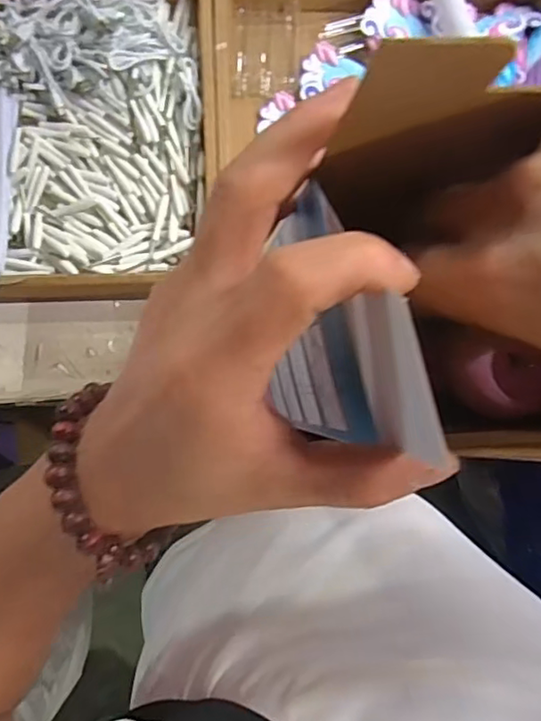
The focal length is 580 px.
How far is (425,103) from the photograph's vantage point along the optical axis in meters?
0.140

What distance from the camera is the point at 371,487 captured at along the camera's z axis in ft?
0.554

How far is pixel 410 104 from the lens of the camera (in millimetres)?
141

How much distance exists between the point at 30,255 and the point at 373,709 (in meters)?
0.506

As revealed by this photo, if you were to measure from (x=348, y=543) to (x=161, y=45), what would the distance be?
543 millimetres

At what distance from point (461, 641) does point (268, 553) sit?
0.394ft

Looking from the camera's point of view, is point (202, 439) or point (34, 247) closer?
point (202, 439)

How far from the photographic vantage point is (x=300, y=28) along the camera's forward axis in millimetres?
641

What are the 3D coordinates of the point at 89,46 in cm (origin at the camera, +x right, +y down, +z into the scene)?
(-18.7, -32.5, 57.6)

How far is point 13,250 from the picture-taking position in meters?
0.565

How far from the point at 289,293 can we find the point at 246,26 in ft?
2.033

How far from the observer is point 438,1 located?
60.9 centimetres

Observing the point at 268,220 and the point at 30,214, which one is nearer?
the point at 268,220

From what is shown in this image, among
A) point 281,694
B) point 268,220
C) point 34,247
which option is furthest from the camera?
point 34,247

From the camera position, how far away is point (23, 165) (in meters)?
0.573

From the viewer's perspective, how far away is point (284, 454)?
17.3 centimetres

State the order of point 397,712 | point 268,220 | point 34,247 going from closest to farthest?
point 268,220
point 397,712
point 34,247

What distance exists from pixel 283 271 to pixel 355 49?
60.9 centimetres

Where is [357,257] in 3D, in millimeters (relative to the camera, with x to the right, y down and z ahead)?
(22, -26, 144)

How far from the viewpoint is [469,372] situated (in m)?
0.253

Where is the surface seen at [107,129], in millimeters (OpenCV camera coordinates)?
(-175, -248, 601)

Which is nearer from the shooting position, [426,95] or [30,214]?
[426,95]

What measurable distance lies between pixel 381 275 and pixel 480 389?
0.412 ft
